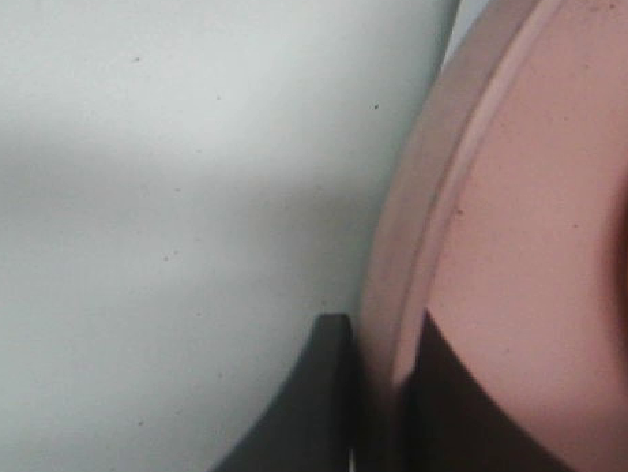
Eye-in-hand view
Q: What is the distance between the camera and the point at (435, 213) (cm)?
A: Its depth is about 9 centimetres.
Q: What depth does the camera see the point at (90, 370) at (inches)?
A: 7 inches.
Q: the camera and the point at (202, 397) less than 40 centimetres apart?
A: yes
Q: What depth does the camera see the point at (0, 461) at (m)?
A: The depth is 0.17 metres.
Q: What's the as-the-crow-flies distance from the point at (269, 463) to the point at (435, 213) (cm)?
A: Just about 4 centimetres.
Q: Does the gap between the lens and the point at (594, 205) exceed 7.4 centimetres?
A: yes
